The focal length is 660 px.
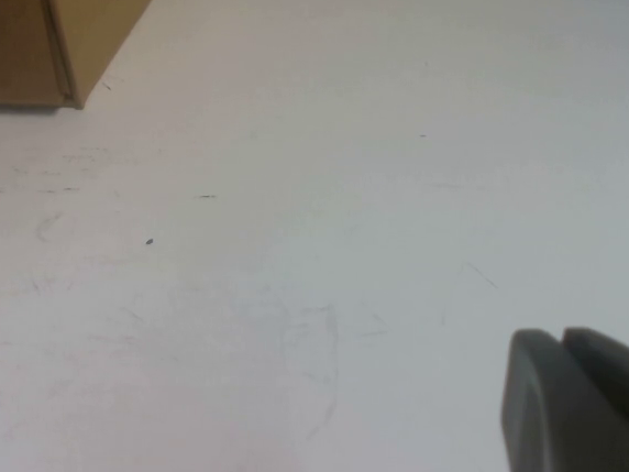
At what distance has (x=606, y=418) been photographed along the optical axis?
0.077 metres

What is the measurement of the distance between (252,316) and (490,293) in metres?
0.112

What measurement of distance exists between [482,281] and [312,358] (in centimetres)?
9.4

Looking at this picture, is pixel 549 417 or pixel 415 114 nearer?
pixel 549 417

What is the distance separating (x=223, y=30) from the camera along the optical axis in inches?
21.29

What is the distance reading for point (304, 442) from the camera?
25.0cm

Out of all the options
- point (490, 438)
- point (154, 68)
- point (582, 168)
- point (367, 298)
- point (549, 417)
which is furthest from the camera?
point (154, 68)

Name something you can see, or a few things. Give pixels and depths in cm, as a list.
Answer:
- shoe box (89, 26): 44.9 cm

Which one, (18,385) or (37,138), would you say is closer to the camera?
(18,385)

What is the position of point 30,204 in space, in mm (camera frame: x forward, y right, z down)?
(361, -155, -17)

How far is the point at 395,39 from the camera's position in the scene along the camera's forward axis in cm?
53.2

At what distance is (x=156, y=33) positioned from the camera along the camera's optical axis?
0.533m

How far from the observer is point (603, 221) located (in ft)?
1.171

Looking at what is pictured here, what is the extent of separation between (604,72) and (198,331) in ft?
1.197

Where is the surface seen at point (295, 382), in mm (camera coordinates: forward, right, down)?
(272, -8, 60)

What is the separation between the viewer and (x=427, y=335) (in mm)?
293

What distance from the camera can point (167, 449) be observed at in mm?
247

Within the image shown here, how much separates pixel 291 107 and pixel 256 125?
33mm
